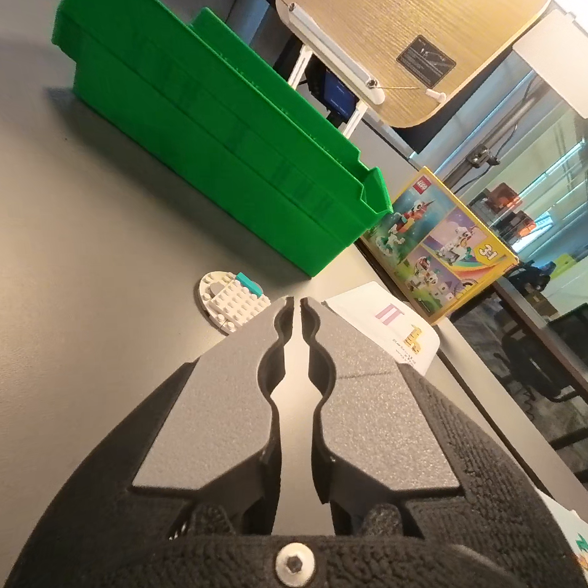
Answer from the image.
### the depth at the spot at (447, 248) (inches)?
19.4 in.

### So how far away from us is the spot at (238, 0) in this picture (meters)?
2.533 m.

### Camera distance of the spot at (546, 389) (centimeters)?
238.6 cm.

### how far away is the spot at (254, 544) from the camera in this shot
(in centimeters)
4.8 cm.

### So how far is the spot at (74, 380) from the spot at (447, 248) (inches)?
19.0 in.

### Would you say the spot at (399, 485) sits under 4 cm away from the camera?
No.

